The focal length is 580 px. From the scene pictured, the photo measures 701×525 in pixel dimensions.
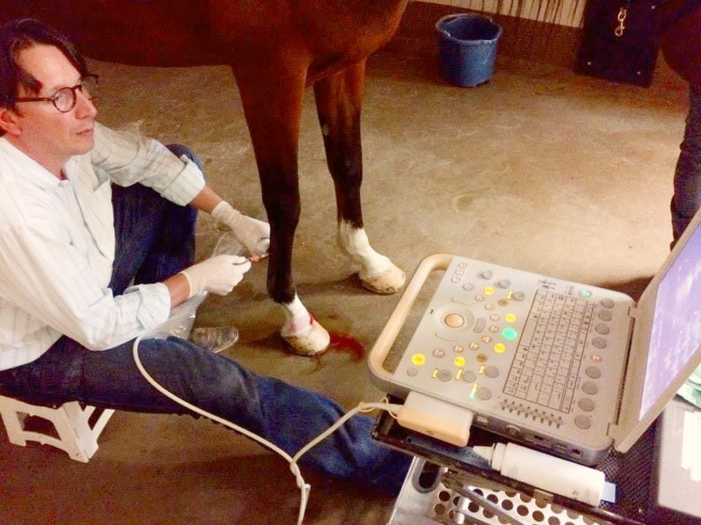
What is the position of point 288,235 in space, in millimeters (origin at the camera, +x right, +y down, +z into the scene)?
(-136, -60, 1281)

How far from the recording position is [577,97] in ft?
7.55

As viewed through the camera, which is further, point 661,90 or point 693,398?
point 661,90

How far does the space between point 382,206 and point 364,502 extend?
94 centimetres

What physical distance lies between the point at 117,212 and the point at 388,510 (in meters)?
0.82

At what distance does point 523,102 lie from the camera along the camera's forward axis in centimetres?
228

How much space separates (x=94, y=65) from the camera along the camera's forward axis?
8.68 feet

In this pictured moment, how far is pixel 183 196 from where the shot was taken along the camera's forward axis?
4.23ft

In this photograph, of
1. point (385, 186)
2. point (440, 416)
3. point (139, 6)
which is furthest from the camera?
point (385, 186)

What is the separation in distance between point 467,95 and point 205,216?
120 cm

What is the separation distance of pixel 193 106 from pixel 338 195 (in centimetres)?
117

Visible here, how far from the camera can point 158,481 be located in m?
1.14

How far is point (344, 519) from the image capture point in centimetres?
107

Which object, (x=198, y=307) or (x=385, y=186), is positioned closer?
(x=198, y=307)

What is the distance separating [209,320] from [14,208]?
2.33 ft

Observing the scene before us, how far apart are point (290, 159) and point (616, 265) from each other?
0.98m

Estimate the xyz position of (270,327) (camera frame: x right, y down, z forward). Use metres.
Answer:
(-0.20, 0.16, 1.45)

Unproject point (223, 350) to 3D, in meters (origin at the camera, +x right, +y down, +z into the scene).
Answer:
(-0.31, 0.21, 1.39)

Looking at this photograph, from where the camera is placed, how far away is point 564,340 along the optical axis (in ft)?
2.47

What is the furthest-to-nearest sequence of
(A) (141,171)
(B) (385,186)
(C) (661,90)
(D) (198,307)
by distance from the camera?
1. (C) (661,90)
2. (B) (385,186)
3. (D) (198,307)
4. (A) (141,171)

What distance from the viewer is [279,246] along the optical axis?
1.29 metres

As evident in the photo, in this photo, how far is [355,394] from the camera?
1.29m

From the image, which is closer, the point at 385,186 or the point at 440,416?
the point at 440,416
